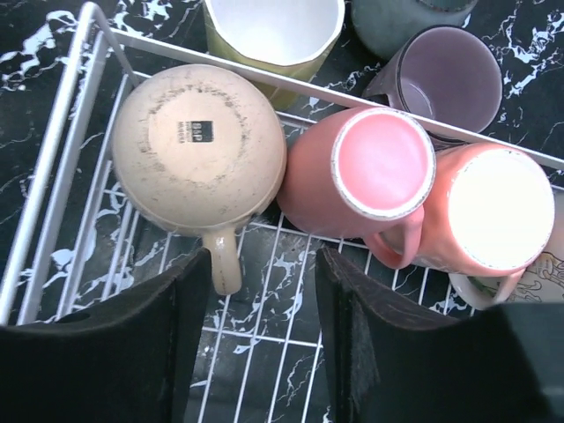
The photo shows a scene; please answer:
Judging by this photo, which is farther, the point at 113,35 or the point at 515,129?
the point at 515,129

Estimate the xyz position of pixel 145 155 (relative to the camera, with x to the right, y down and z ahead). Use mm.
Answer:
(-68, -29, 171)

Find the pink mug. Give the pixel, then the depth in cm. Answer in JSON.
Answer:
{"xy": [370, 172], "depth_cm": 17.7}

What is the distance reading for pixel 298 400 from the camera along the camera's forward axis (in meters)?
0.311

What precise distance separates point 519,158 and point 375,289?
0.169 m

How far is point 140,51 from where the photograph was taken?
0.296m

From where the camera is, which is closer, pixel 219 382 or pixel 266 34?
pixel 266 34

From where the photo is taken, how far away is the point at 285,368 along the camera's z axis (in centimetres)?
31.0

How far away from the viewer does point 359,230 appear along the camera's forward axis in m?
0.197

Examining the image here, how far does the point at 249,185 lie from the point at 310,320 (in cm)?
17.9

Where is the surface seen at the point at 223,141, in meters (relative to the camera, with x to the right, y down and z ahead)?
(-0.030, -0.037, 0.173)

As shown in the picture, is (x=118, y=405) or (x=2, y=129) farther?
(x=2, y=129)

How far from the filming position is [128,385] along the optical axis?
0.224 feet

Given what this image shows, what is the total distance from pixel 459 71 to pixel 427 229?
15.2cm

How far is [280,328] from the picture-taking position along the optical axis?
1.017 ft

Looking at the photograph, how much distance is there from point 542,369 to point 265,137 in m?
0.166

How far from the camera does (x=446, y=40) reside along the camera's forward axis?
261 millimetres

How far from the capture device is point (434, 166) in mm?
183

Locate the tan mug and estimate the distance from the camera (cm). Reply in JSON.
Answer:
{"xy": [198, 145], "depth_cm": 17.1}
